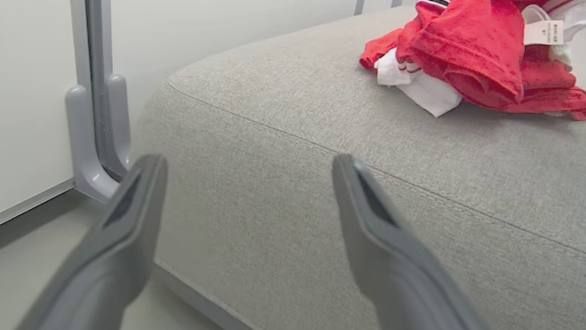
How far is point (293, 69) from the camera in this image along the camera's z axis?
483 millimetres

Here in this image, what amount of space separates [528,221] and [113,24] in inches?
25.79

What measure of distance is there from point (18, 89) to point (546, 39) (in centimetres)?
64.4

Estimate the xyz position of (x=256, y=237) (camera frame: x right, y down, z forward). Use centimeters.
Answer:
(-3.5, 6.9, 42.4)

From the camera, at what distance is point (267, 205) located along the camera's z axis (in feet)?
1.333

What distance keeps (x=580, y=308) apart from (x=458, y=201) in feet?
0.331

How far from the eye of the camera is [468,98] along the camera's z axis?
39.5 centimetres

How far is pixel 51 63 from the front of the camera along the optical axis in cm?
61.9

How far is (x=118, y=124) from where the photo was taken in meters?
0.777

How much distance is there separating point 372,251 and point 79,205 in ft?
2.720

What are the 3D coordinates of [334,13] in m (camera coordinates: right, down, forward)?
(0.139, -0.503, 1.430)

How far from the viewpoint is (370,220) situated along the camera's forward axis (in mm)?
81

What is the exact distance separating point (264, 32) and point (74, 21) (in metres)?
0.555

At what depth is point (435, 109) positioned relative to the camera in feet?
1.344

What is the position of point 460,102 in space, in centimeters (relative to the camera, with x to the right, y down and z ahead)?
(16.2, -6.1, 42.8)

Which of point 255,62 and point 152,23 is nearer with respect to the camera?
point 255,62

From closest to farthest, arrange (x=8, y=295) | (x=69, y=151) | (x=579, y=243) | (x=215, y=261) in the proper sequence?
(x=579, y=243) < (x=215, y=261) < (x=8, y=295) < (x=69, y=151)

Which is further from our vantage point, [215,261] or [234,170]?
[215,261]

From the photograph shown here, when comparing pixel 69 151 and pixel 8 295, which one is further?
pixel 69 151

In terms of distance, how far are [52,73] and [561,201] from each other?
2.137 feet

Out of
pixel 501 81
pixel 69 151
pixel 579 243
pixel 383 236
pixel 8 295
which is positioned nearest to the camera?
pixel 383 236

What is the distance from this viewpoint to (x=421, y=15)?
40.7 centimetres

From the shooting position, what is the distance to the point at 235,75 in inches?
18.73
